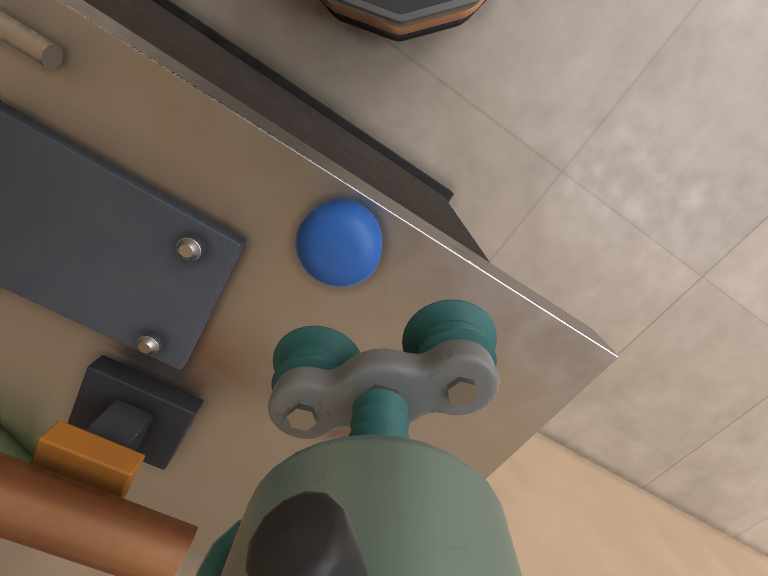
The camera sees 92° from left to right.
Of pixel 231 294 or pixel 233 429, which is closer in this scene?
pixel 231 294

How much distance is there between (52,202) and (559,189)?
1120mm

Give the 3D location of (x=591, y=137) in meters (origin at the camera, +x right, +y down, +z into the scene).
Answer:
(0.569, -0.413, 1.010)

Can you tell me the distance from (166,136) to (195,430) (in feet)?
0.928

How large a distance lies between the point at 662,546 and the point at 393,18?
180.4 centimetres

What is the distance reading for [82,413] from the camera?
1.135 feet

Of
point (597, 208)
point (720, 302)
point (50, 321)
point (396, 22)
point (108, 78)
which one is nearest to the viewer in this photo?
point (108, 78)

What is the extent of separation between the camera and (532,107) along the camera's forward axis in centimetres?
98.3

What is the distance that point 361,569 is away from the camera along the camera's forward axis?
0.042 metres

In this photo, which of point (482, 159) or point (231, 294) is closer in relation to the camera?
point (231, 294)

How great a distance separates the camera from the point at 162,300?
0.986 ft

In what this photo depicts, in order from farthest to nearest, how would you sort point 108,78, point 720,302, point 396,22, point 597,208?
point 720,302 > point 597,208 > point 396,22 > point 108,78

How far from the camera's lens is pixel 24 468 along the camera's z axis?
26.5 centimetres

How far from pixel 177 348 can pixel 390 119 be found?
2.867ft

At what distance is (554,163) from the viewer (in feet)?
3.412

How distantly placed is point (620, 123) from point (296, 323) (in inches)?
42.91

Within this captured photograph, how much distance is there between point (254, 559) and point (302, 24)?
1.128 m

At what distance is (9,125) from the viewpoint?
248 mm

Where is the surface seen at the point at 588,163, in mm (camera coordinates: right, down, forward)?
(576, -351, 1038)

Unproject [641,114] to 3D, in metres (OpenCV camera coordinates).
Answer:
(0.689, -0.464, 0.985)

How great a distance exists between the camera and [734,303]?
1.209 metres

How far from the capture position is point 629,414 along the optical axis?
1.410m
